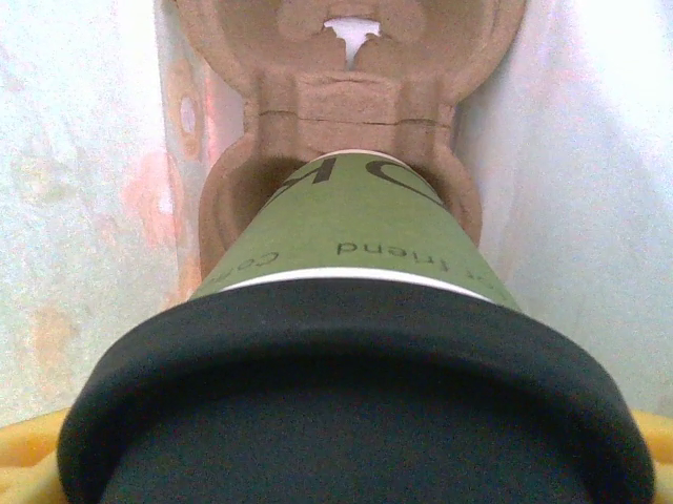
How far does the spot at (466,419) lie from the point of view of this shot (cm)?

The depth is 5.0cm.

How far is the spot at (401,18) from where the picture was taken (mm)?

Maybe 144mm.

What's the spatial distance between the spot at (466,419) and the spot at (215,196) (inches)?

5.3in

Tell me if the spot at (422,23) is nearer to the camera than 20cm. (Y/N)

Y.

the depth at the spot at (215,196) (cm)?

It's roughly 16.0cm from the lens.

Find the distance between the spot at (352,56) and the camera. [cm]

It's about 14.7cm away.

